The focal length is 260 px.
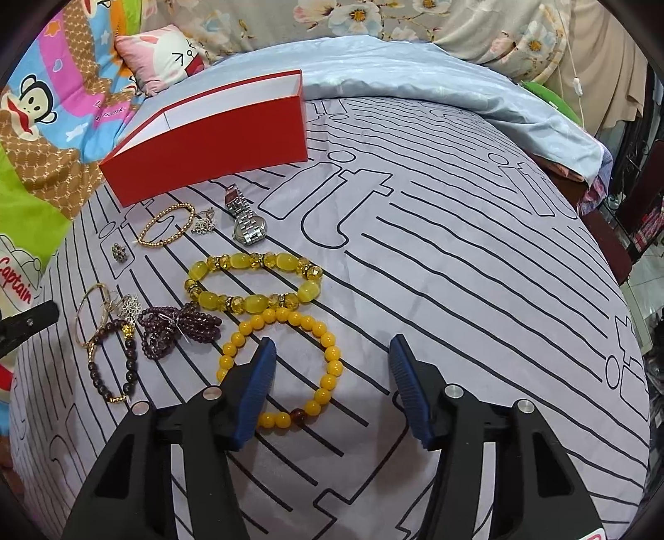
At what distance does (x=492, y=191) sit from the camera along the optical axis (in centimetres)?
18.6

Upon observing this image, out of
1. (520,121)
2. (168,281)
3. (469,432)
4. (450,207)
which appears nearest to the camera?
(469,432)

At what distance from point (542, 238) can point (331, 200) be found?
0.173m

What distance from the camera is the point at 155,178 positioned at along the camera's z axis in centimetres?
20.1

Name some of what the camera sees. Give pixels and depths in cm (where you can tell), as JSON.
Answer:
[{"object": "orange bead bracelet", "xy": [334, 366]}, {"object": "chunky yellow bracelet", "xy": [252, 303]}, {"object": "dark bead bracelet", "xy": [131, 365]}, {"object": "steel watch", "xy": [247, 224], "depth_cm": 16.9}, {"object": "gold bead bracelet", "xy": [165, 226]}]

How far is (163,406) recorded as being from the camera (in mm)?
107

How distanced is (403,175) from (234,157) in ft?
0.497

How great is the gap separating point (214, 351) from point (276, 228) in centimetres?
9.2

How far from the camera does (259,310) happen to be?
0.449ft

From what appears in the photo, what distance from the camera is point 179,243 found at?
17.5 cm

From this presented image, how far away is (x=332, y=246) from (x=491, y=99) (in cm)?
44.7

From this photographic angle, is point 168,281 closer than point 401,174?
Yes

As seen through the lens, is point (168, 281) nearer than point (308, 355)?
No

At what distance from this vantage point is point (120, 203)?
0.737ft

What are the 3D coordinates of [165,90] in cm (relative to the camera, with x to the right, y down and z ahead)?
(-57.1, -64.1, 55.2)

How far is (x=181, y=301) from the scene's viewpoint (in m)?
0.146

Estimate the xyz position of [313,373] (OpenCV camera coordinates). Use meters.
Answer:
(-0.009, 0.045, 0.118)

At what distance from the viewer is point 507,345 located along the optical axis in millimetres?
115
